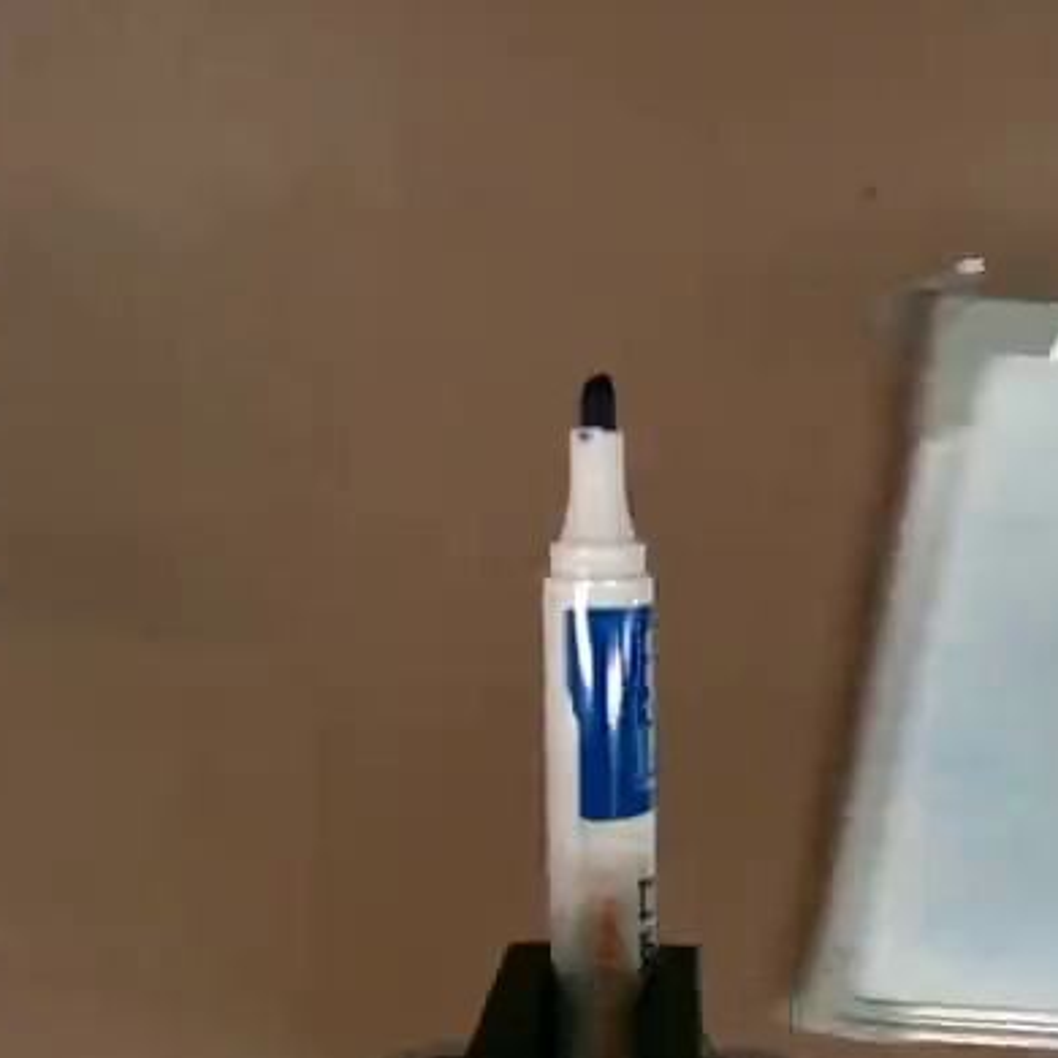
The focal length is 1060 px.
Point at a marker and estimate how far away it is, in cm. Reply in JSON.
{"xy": [595, 587], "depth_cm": 13.3}
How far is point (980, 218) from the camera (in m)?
0.329
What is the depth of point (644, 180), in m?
0.326
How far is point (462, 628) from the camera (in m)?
0.382
